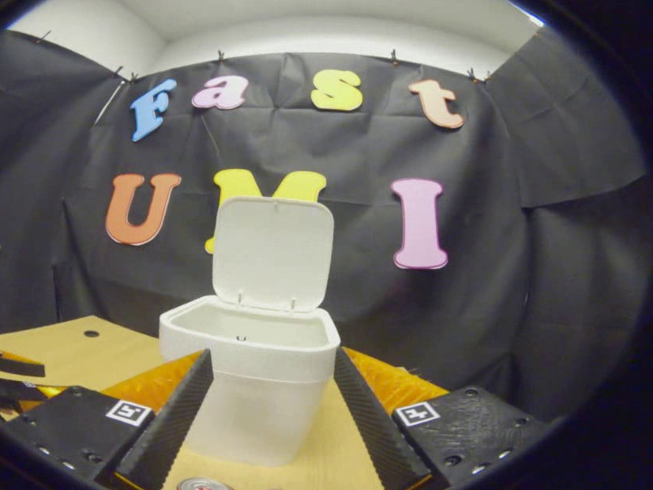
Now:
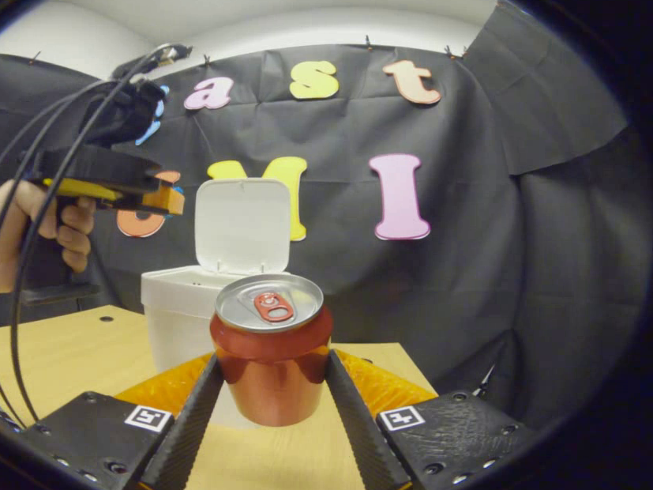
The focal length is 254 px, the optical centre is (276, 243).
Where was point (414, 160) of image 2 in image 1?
[437, 187]
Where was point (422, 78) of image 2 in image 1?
[447, 100]
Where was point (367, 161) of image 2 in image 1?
[389, 184]
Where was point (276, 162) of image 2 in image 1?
[293, 176]
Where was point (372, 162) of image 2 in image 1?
[394, 185]
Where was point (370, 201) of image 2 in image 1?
[390, 226]
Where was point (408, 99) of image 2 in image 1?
[432, 121]
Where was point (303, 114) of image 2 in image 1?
[323, 125]
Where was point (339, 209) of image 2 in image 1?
[358, 233]
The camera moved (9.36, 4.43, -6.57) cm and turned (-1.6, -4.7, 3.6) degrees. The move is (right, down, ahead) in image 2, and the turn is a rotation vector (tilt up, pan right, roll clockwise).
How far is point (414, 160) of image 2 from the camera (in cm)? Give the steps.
In image 1: (437, 187)
Lens distortion: too large to triangulate
Depth ≈ 64.7 cm
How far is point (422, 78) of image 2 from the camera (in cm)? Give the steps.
In image 1: (447, 100)
Lens distortion: too large to triangulate
Depth ≈ 62.7 cm
